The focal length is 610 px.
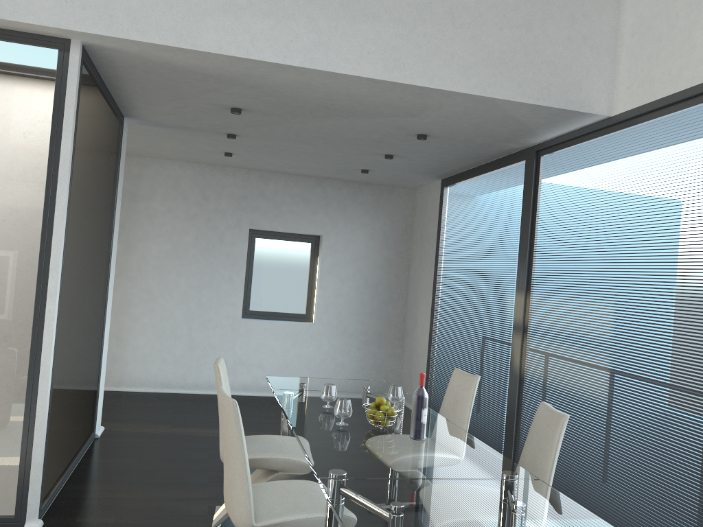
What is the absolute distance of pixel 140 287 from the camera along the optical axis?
7.02 m

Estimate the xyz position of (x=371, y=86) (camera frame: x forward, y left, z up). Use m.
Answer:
(3.78, -0.12, 1.10)

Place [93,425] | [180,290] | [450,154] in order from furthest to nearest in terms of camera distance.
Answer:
[180,290], [450,154], [93,425]

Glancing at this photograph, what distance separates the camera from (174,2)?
336 centimetres

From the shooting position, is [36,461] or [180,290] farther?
[180,290]

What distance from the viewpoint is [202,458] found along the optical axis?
4.78 m

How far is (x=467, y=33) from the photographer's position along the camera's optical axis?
376 cm

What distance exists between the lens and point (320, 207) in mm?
7506

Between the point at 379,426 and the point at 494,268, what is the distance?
8.78ft

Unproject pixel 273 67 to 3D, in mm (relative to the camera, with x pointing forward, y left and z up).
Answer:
(3573, 457, 1150)

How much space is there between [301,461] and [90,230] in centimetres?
216

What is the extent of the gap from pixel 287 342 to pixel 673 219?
16.2ft

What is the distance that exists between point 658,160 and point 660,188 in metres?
0.16

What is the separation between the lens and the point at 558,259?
4.50 meters

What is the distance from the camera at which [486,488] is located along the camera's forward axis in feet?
7.76

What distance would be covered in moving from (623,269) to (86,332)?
3652 mm

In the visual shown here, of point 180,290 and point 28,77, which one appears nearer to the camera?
point 28,77

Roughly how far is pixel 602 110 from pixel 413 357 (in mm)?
4051

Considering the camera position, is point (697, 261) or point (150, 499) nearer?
point (697, 261)

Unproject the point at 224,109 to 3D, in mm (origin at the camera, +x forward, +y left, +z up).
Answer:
(4614, 960, 1168)

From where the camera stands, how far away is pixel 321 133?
5140mm

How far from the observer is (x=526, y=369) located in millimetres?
4742

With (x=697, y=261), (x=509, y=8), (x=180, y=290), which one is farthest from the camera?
(x=180, y=290)
